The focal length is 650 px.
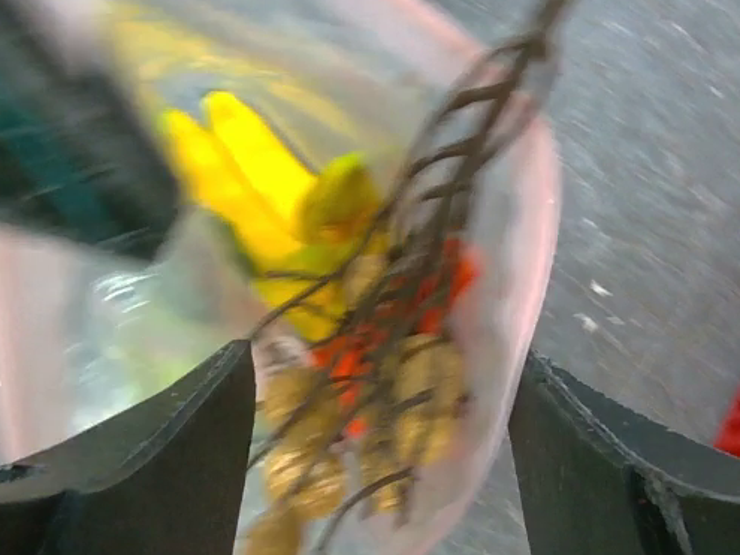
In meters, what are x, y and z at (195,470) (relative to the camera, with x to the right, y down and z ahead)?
(-0.027, 0.030, 0.100)

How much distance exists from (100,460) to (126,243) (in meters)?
0.036

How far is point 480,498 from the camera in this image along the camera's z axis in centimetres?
38.3

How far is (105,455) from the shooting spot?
8.3cm

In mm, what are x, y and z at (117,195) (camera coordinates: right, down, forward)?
(-37, -12, 95)

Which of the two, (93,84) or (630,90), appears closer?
(93,84)

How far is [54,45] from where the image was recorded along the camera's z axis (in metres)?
0.085

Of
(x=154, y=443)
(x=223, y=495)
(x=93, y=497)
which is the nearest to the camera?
(x=93, y=497)

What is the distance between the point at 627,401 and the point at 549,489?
1.056 ft

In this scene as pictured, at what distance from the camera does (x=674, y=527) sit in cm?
6.1

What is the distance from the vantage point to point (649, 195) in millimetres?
436

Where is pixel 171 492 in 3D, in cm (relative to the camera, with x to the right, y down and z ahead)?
(-2.8, 3.0, 9.0)

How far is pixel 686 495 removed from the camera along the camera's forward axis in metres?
0.061

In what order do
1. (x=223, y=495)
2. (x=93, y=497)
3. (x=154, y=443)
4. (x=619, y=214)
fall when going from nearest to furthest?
(x=93, y=497) → (x=154, y=443) → (x=223, y=495) → (x=619, y=214)

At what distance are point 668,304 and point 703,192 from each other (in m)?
0.086

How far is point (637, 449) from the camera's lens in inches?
3.26

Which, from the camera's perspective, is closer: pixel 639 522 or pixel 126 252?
pixel 639 522

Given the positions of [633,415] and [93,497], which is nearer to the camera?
[93,497]

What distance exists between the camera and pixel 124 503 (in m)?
0.074

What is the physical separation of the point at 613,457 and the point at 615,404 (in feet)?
0.075

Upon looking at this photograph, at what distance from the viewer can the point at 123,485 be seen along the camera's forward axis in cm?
7.4

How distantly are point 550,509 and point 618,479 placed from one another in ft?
0.114
